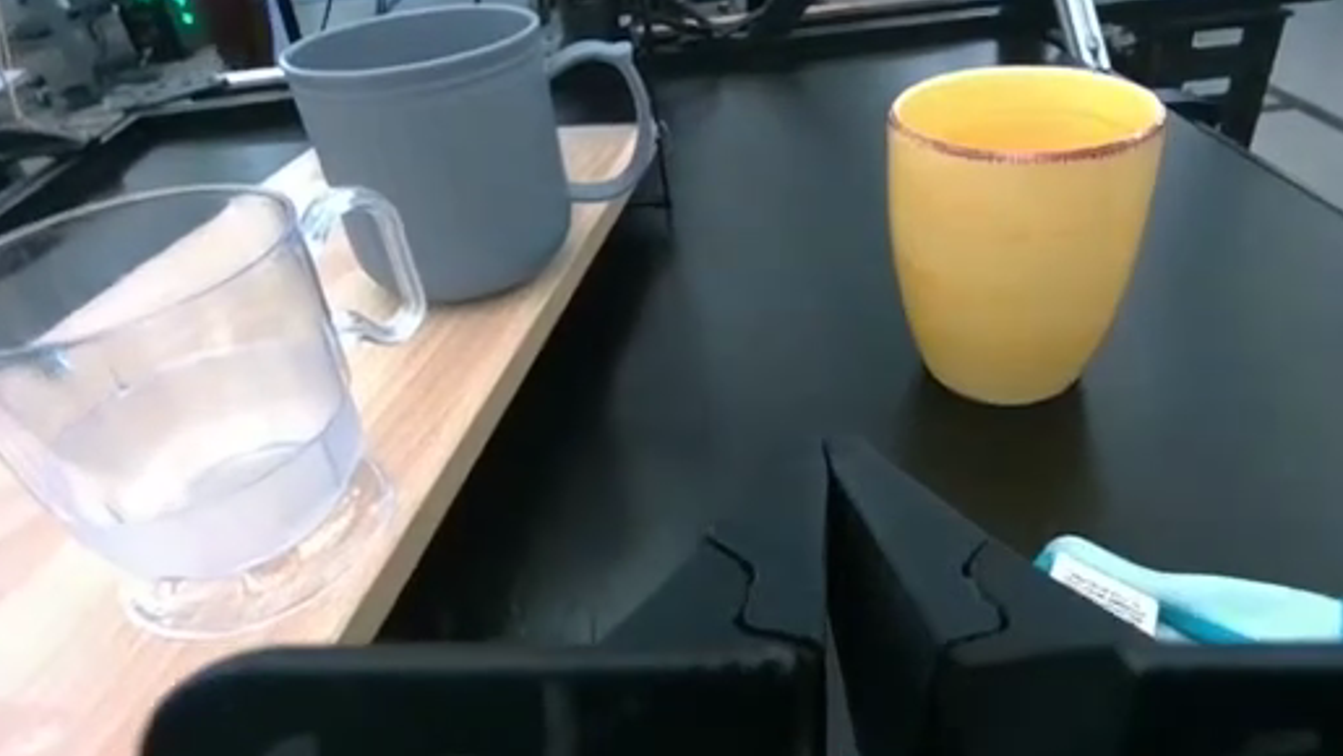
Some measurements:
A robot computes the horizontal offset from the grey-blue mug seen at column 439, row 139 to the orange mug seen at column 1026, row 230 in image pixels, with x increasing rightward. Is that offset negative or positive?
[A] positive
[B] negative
[A]
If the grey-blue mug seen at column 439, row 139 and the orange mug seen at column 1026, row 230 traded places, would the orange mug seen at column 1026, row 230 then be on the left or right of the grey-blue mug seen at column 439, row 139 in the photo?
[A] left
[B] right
[A]
